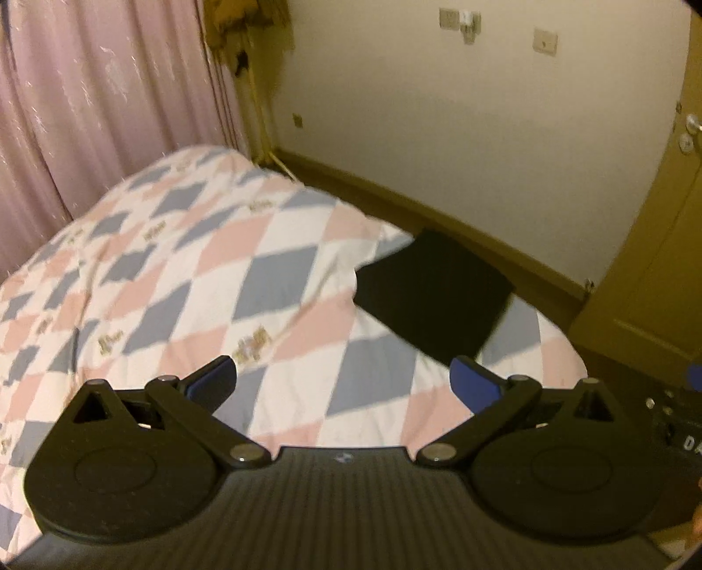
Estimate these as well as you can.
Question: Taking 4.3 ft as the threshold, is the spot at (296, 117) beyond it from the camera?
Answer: yes

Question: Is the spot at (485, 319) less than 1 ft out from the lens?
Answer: no

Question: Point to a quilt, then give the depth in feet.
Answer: (184, 272), 2.2 ft

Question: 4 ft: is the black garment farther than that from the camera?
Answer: no

